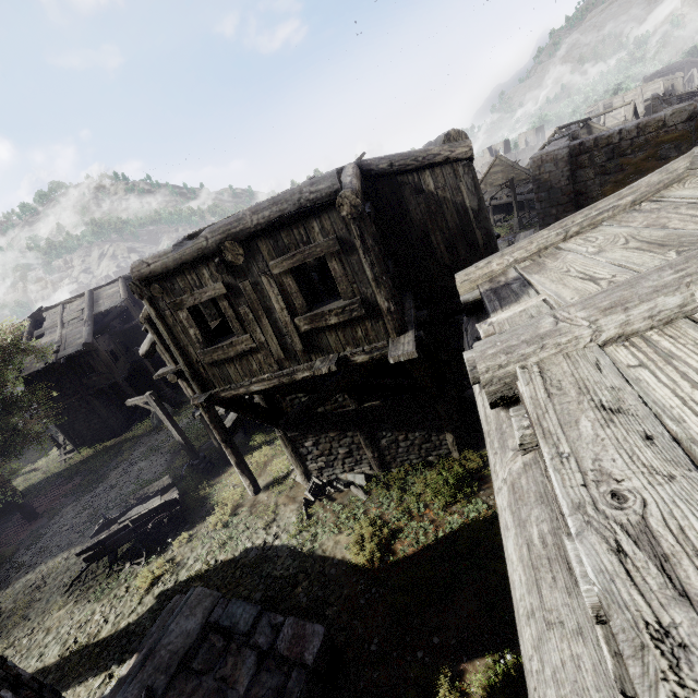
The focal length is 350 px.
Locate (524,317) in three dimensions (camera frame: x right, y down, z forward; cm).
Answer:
(131, -23, 260)

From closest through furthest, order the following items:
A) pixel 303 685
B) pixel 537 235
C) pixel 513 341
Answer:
pixel 513 341
pixel 537 235
pixel 303 685

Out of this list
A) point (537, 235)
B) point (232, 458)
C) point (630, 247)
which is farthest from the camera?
point (232, 458)

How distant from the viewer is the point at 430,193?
759 centimetres

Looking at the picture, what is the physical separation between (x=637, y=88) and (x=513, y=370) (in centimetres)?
7745

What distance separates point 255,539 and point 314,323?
24.6 ft

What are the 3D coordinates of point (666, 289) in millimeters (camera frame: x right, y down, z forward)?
(1557, -291, 1709)

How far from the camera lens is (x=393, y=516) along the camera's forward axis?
29.6ft

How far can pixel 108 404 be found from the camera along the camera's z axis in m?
25.6

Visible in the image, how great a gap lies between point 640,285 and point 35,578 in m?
19.9

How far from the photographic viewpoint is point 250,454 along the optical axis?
50.5ft

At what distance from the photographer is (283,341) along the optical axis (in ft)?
23.0

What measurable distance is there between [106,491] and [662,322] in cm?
2261

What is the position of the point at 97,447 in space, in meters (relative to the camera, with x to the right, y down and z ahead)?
(-17.69, 6.95, 24.56)

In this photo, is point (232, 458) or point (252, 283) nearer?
point (252, 283)

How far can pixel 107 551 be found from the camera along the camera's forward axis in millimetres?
11477

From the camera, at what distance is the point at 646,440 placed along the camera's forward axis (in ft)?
4.00

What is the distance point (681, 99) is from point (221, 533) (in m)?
66.5

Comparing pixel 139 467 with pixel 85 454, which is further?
pixel 85 454

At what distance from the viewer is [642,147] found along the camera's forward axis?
1194 centimetres

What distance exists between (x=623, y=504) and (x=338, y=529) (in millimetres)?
9502

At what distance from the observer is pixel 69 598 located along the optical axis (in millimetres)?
11328

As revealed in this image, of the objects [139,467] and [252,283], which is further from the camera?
[139,467]
